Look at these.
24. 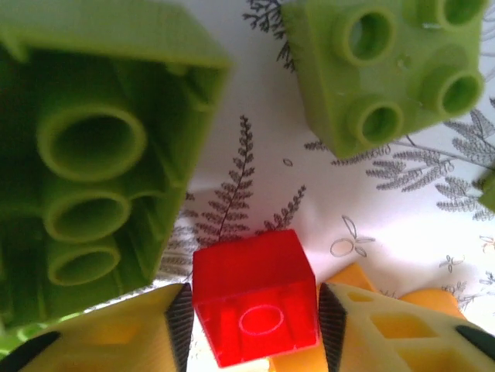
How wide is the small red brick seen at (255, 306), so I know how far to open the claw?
I'd say 1.3 inches.
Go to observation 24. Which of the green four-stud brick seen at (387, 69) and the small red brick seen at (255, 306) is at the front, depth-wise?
Should be the green four-stud brick.
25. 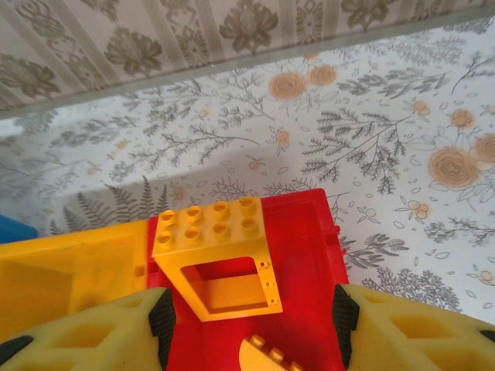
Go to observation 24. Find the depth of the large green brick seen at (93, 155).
About 1.9 inches.
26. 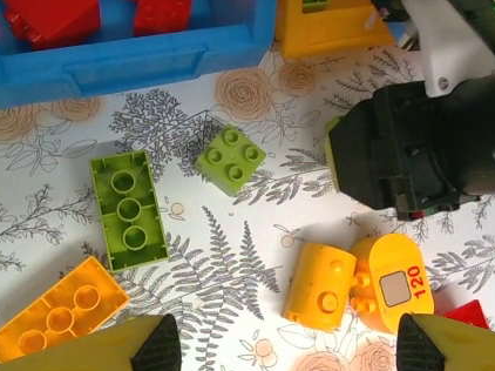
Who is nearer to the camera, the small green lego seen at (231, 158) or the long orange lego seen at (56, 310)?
The long orange lego is nearer the lens.
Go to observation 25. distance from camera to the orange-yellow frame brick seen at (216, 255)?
I'd say 6.7 inches.
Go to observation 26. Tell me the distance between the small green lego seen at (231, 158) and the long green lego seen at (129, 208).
Best guess: 2.6 inches.
